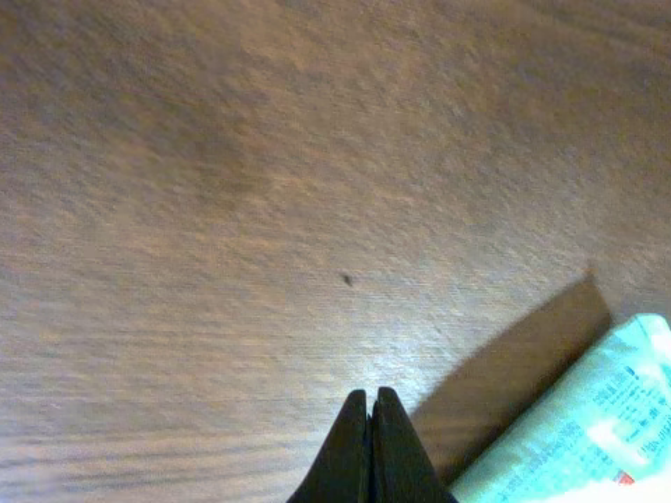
the spot at pixel (596, 343)/the spot at pixel (220, 189) closer to camera: the spot at pixel (220, 189)
depth of the spot at pixel (157, 298): 12.9 cm
range to the spot at pixel (283, 248): 13.1 cm
the spot at pixel (283, 363) distance from viewpoint: 14.2 cm
the spot at pixel (464, 271) range from camera: 14.5 cm
the spot at pixel (2, 368) z distance from camera: 12.7 cm
